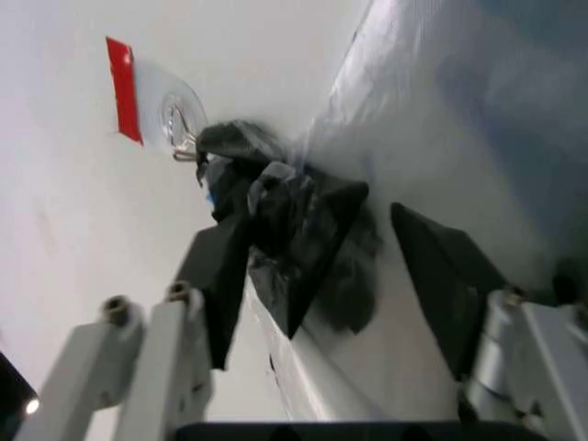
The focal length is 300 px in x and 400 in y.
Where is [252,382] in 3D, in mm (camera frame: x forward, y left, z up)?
(252, 33, -102)

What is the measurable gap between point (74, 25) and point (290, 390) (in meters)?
0.249

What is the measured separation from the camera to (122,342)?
0.244ft

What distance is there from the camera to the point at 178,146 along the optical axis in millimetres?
194

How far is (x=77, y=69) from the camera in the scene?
0.223 metres

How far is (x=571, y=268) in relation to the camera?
0.352ft

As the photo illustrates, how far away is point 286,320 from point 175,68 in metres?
0.131

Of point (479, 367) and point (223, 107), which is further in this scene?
point (223, 107)

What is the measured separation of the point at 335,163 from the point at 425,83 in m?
0.047

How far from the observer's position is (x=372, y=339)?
0.170 metres

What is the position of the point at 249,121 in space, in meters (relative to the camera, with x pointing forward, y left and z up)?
(0.162, 0.022, 0.041)

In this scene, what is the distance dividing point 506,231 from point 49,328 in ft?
2.142

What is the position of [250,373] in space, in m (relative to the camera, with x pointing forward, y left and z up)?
(0.248, 0.034, -0.095)

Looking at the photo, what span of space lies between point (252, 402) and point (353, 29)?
23.7 cm

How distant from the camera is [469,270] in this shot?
3.23 inches

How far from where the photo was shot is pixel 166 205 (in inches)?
8.89

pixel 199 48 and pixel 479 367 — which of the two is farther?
pixel 199 48

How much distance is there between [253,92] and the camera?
6.08 inches

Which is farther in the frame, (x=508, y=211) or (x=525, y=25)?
(x=508, y=211)

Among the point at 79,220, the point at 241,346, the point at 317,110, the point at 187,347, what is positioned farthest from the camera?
the point at 79,220

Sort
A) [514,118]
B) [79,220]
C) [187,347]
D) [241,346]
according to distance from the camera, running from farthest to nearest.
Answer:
[79,220], [241,346], [514,118], [187,347]

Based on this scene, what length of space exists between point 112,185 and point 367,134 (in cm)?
22.4

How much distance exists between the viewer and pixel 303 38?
0.132 metres
